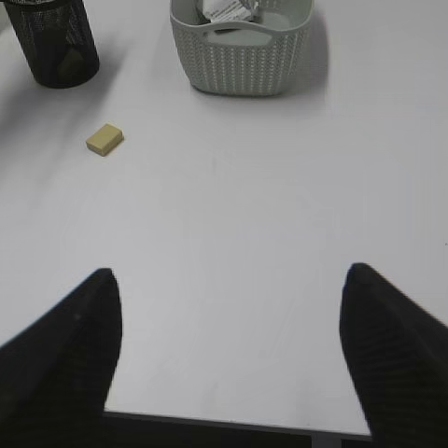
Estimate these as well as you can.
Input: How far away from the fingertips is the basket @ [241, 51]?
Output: roughly 387mm
